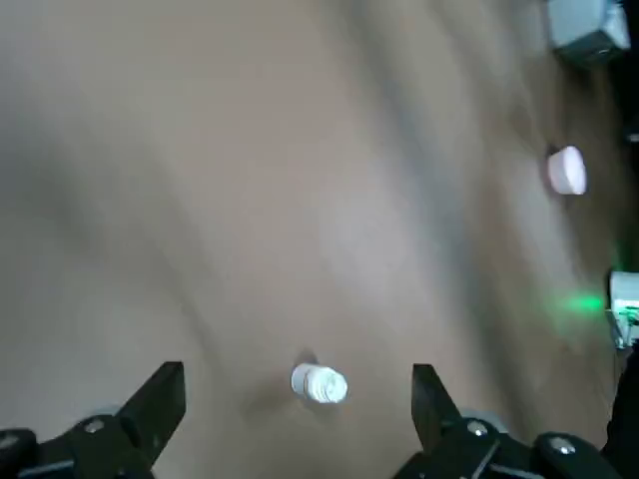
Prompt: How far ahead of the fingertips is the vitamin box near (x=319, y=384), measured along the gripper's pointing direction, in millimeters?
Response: 205 millimeters

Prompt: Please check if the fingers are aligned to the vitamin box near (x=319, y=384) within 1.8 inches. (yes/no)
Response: No

